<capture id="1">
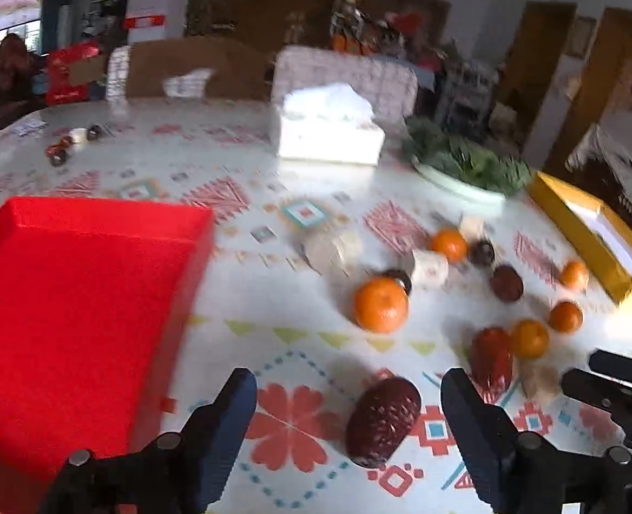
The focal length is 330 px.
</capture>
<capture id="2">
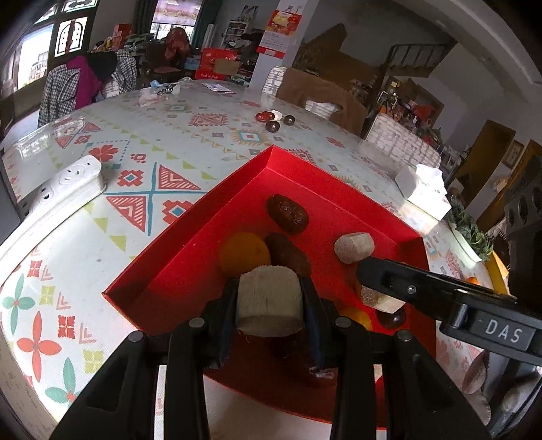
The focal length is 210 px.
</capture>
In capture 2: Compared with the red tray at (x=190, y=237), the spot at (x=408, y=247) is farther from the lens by 8.6 cm.
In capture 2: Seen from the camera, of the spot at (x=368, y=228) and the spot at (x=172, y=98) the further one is the spot at (x=172, y=98).
